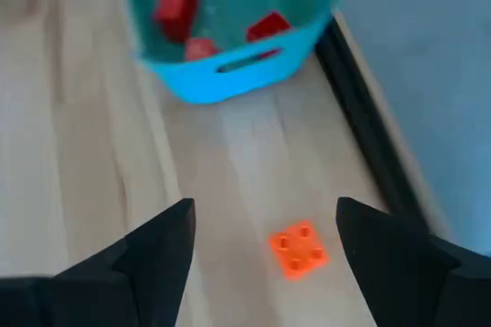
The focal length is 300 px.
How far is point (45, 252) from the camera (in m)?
0.229
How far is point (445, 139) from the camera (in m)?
0.235
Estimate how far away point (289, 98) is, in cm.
24.9
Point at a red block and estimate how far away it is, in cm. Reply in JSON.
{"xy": [175, 14], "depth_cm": 25.1}
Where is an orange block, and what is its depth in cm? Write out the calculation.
Position in the image: (295, 243)
Edges: (278, 260), (319, 239)
Size in the image = √((319 - 278)² + (260 - 239)²) = 46 px
Physical size ≈ 3.2 cm
Distance from the camera = focal length × physical size / size in the image = 300 × 3.2 / 46 = 20.9 cm
